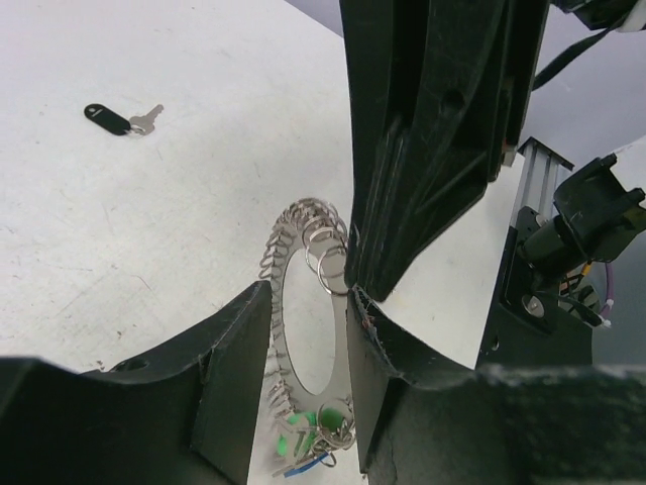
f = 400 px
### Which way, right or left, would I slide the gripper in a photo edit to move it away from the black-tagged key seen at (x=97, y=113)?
right

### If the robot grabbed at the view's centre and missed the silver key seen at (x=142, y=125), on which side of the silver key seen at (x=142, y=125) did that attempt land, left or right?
right

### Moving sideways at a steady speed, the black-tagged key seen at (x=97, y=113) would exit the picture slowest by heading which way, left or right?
right

